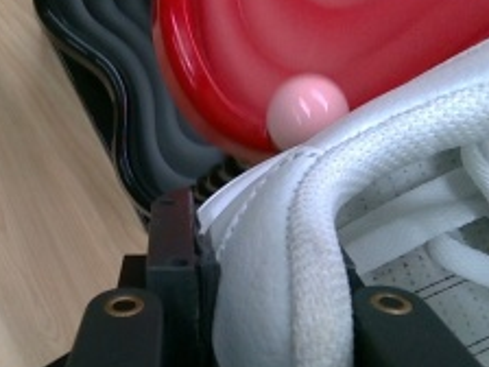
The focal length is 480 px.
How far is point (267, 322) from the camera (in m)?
0.072
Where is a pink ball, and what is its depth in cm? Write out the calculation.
Pixel: (308, 110)
Edges: (267, 128), (336, 86)
Apparent span = sqrt((336 - 267)^2 + (128 - 86)^2) = 81 px
Physical span ≈ 2.9 cm
Distance from the camera = focal length * physical span / apparent span = 480 * 2.9 / 81 = 17.2 cm
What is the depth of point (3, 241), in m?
0.468
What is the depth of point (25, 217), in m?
0.476
